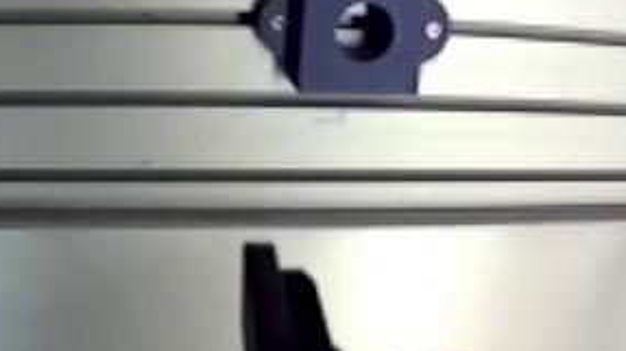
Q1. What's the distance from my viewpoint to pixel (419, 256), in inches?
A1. 22.3 inches.

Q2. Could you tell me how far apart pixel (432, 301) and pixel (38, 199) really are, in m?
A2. 0.279 meters.

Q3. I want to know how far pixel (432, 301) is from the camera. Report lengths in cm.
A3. 58.4 centimeters.

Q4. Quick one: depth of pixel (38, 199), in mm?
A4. 502 millimeters.

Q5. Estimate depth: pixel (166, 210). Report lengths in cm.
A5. 52.3 centimeters.

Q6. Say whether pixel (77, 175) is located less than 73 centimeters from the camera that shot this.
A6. Yes.

